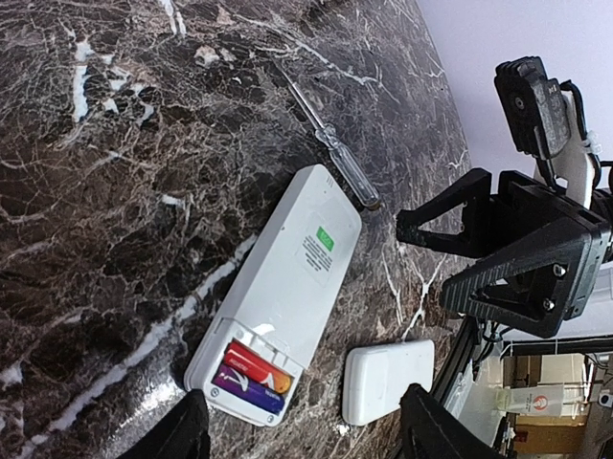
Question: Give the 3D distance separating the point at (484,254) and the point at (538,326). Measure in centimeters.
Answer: Around 8.7 cm.

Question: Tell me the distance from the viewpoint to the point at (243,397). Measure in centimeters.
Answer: Around 12.7 cm.

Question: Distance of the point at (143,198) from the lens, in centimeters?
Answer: Around 12.2 cm.

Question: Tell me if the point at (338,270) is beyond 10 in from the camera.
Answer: No.

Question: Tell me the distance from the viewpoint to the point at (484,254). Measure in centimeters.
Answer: Around 22.0 cm.

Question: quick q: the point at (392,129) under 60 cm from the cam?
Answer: Yes.

